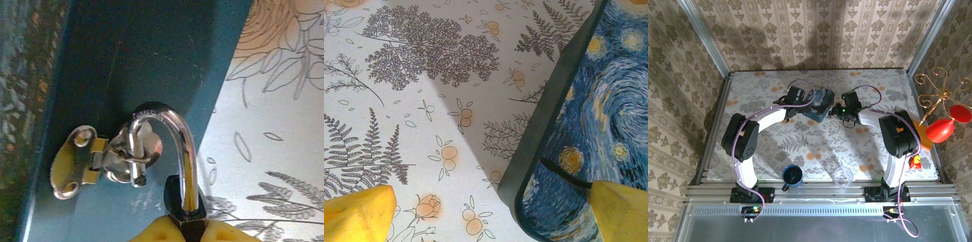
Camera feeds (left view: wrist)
### How far does the padlock located at 185,204 sit from pixel 103,20? Tell me briefly.
Looks like 2.2 inches.

### Find the distance between the padlock located at 185,204 and the camera. Tell me briefly.
About 3.5 inches from the camera.

### From the camera, how far is the hasp located at 80,161? Tell me briefly.
3.4 inches from the camera.

### Need depth of pixel 306,206 from the camera. Tell me briefly.
Somewhere near 4.2 inches.

### distance camera the blue starry-night tin located at 146,28
Tell me briefly.
3.4 inches or so.

### Distance from the blue starry-night tin located at 146,28 to the hasp located at 80,161? Tell me briefly.
~1.6 inches

### please estimate depth for pixel 90,207
Tell me briefly.
Its depth is about 3.8 inches.

### Where along the depth axis is pixel 103,20, counting from the camera? Tell me briefly.
Depth: 2.9 inches.

